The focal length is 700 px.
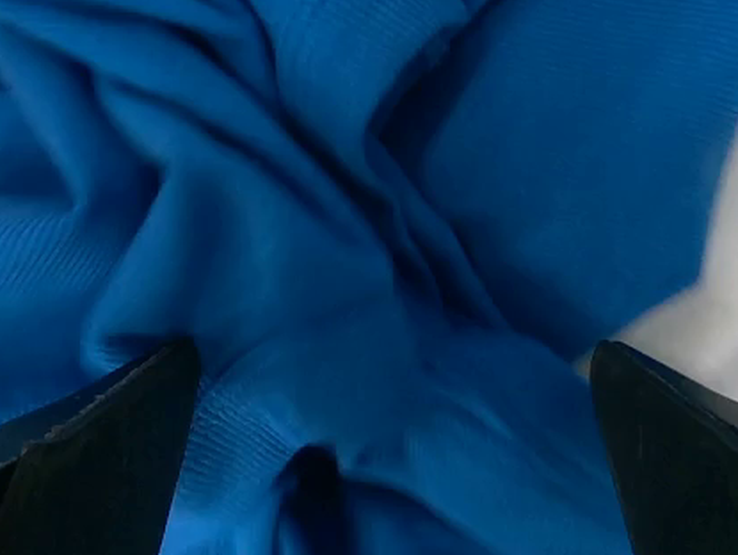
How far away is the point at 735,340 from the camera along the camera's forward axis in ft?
0.563

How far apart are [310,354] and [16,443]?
0.168 ft

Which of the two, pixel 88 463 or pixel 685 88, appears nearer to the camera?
pixel 88 463

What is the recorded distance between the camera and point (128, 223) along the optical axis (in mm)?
132

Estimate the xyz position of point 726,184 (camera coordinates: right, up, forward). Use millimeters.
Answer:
(87, 23, 164)

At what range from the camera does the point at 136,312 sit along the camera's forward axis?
12.8 centimetres

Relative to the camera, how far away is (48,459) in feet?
0.295

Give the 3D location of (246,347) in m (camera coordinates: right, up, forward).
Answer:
(-0.022, -0.013, 0.128)

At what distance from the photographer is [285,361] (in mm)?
129

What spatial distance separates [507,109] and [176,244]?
0.253 ft

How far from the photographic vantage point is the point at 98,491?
104 mm

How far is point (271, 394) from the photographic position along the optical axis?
131mm

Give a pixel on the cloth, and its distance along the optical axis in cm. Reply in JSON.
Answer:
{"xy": [358, 191], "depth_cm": 14.1}

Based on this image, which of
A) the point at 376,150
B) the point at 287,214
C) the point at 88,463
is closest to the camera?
the point at 88,463

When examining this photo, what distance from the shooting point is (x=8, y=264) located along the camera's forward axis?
0.429 feet

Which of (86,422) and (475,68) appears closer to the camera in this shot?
(86,422)

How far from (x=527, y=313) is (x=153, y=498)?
0.294 ft

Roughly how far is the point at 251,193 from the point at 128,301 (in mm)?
30
